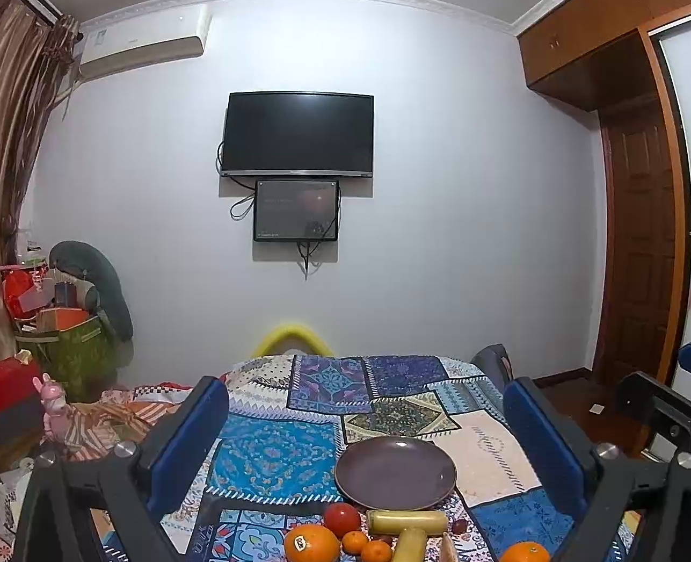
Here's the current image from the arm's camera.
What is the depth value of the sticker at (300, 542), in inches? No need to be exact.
11
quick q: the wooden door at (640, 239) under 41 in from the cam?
nope
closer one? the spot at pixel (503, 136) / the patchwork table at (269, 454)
patchwork table at (269, 454)
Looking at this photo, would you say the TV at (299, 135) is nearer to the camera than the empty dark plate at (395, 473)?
nope
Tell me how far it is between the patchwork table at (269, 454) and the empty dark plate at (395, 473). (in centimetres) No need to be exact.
22
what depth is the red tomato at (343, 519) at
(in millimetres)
344
